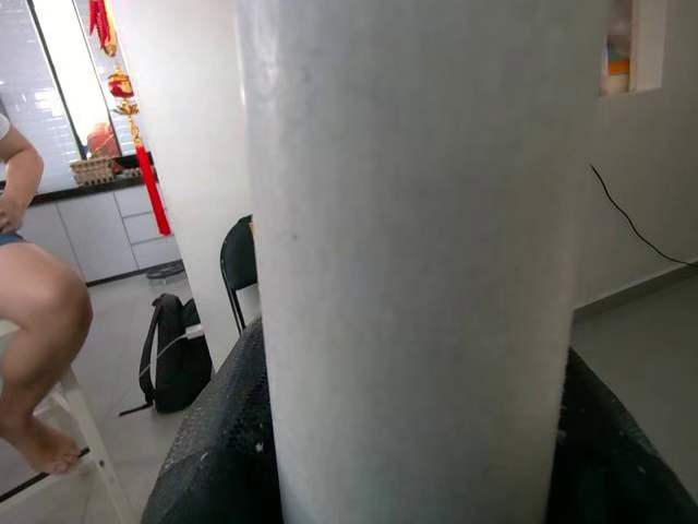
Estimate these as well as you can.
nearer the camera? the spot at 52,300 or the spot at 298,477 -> the spot at 298,477
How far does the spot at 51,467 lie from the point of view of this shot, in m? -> around 0.992 m
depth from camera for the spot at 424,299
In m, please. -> around 0.054 m
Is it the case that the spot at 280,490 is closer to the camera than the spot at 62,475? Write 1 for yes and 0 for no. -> 1
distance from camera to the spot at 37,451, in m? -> around 0.985 m
